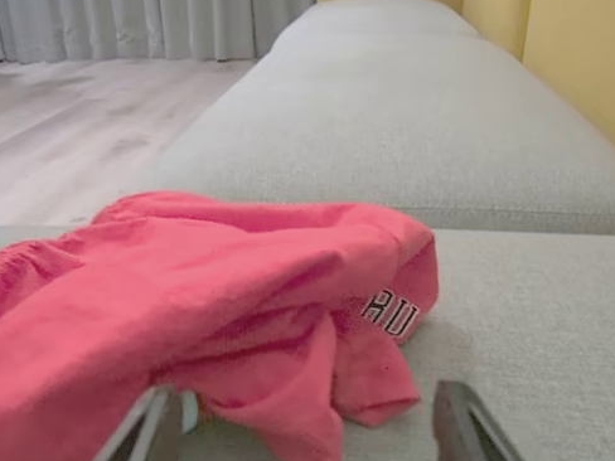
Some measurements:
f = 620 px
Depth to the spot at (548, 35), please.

1300 millimeters

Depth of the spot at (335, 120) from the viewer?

742 millimeters

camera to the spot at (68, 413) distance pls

165 millimeters

